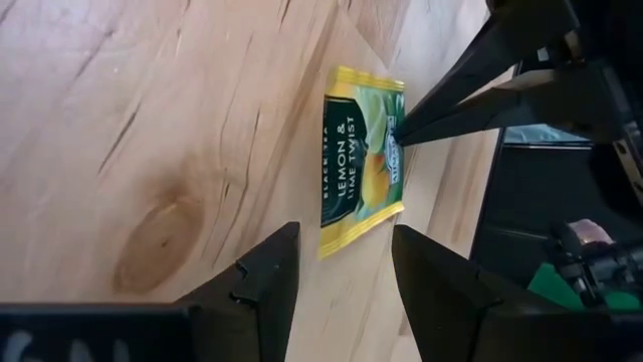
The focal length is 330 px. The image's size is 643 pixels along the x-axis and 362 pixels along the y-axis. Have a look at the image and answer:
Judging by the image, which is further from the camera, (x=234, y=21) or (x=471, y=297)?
(x=234, y=21)

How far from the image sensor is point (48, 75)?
0.209 ft

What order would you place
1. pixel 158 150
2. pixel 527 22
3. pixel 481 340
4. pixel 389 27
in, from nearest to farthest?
1. pixel 481 340
2. pixel 158 150
3. pixel 527 22
4. pixel 389 27

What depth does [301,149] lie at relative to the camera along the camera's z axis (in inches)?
4.60

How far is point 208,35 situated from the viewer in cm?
8.6

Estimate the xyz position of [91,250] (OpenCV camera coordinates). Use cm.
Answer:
(-5.3, 1.5, 7.3)

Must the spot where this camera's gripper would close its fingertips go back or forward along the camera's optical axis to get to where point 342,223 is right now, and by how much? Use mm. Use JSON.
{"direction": "forward", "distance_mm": 29}

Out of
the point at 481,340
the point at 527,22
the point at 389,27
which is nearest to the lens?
the point at 481,340

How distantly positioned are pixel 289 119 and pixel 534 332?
0.288 feet

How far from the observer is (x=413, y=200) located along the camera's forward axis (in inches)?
7.32

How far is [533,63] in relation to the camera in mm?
135

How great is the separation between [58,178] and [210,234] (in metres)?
0.04

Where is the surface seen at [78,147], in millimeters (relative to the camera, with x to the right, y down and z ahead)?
(-52, -8, 69)

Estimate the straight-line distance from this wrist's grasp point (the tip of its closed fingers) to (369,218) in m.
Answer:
0.04

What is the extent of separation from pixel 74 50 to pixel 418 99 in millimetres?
151

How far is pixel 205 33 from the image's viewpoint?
8.6 cm

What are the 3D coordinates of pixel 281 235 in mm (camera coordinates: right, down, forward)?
(-12, 15, 92)

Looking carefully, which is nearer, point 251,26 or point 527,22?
point 251,26

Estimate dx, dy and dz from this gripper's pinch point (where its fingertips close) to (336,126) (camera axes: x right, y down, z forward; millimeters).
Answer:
(-5, -42, 18)

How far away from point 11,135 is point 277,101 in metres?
0.07

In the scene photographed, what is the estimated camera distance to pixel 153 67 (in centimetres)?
7.7

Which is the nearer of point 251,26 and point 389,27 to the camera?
point 251,26

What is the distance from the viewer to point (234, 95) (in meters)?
0.09

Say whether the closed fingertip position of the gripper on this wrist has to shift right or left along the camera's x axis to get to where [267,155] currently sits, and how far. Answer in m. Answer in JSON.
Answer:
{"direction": "left", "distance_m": 0.028}

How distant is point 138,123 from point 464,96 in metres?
0.12

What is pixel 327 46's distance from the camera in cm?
11.9

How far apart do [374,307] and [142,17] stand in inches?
6.10
